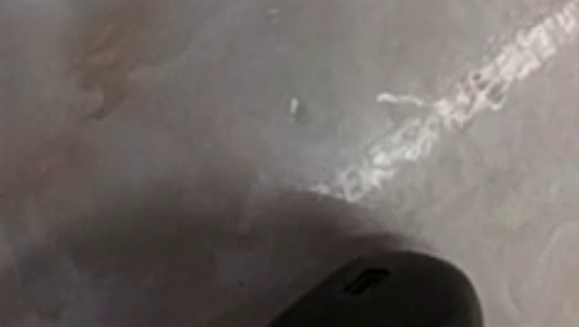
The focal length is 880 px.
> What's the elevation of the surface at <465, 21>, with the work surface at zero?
~0.0 centimeters.
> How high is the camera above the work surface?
~11.7 centimeters.
